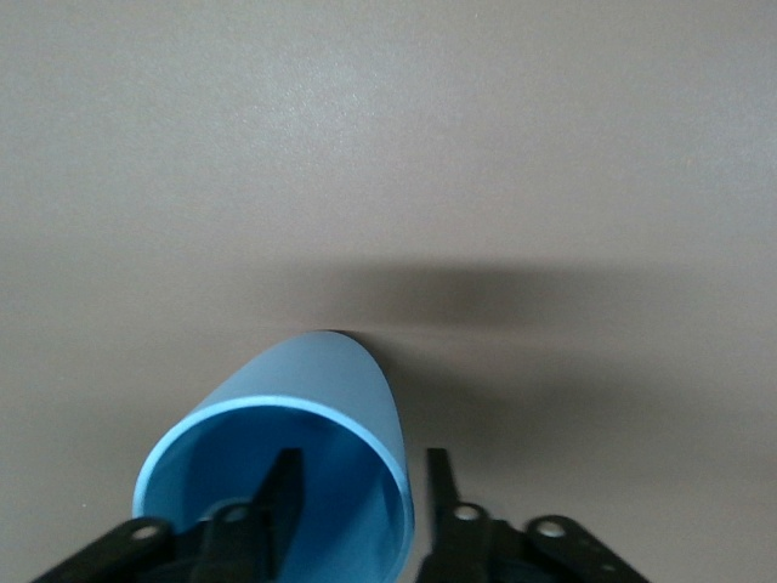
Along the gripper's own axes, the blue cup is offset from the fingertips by 13 mm to the left, 36 mm up and 24 mm back.
